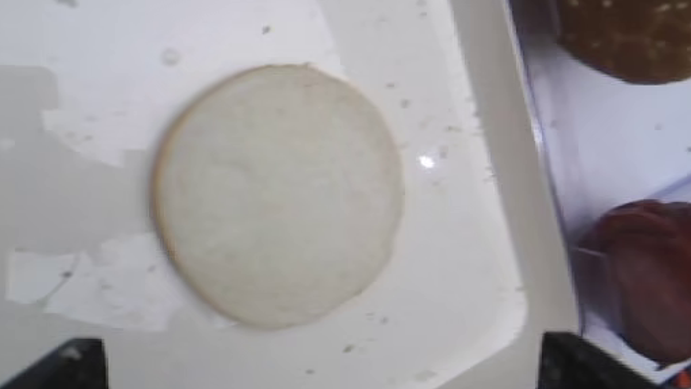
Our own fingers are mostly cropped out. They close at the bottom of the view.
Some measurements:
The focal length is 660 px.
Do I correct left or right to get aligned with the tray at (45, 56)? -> left
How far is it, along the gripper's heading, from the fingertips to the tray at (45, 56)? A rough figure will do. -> 11cm
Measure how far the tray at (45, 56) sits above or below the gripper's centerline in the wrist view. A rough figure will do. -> up: 4cm
